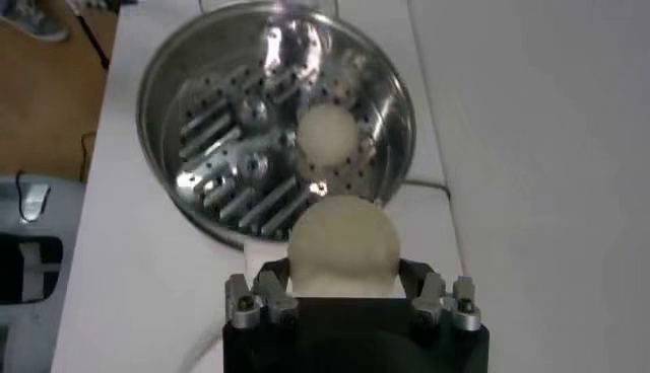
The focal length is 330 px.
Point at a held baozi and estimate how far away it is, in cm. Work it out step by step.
Pixel: (340, 243)
Edge pixels: (288, 246), (400, 246)
Size in pixels = 400 − 288 = 112 px
Physical size ≈ 7.8 cm
Depth = focal length × physical size / size in pixels = 330 × 7.8 / 112 = 23.0 cm
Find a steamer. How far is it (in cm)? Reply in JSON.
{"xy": [204, 92], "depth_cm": 42.4}
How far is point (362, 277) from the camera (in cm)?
21.9
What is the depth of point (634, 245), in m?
0.31
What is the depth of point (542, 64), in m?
0.41
